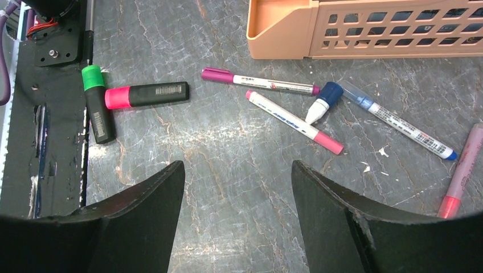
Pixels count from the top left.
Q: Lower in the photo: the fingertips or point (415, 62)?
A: The fingertips.
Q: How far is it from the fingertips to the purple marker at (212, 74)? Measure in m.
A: 0.179 metres.
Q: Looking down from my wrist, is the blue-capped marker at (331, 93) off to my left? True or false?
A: False.
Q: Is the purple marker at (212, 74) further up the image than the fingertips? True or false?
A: True.
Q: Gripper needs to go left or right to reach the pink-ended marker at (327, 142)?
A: Right.
